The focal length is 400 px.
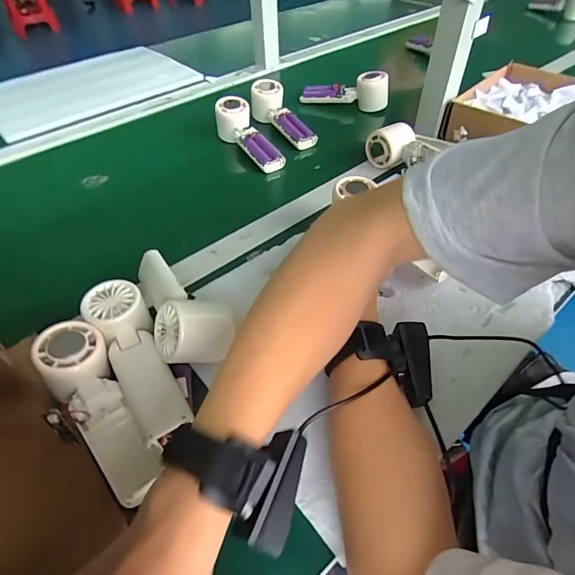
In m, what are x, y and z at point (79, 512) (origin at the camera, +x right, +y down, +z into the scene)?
(-0.171, 0.185, 0.328)

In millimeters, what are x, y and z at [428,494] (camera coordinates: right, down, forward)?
(92, 136, 261)

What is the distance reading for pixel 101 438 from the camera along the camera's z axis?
1.052 ft

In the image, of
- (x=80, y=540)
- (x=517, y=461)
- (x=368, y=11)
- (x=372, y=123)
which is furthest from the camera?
(x=368, y=11)

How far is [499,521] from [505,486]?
0.114ft

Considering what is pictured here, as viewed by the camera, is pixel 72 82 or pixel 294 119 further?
pixel 72 82

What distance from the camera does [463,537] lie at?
1.413 feet

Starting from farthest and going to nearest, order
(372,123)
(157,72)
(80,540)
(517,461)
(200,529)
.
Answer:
(157,72)
(372,123)
(517,461)
(80,540)
(200,529)

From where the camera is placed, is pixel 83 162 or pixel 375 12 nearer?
pixel 83 162

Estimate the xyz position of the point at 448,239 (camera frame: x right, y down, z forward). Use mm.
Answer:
(102, -30, 252)

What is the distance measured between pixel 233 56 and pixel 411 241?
1.13 meters

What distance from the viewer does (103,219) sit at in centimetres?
65.6

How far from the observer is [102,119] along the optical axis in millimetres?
744

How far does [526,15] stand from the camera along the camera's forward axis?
1167 mm

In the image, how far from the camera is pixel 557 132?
0.723 feet

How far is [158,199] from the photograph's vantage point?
69.2 centimetres

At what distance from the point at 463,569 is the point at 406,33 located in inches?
50.60

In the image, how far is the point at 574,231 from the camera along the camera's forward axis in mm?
233

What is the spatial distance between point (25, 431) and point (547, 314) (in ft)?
1.67

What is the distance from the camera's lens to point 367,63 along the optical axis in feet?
3.69

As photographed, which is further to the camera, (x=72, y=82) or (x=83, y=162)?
(x=72, y=82)

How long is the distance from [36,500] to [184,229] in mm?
486

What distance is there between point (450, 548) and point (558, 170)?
22.4 cm
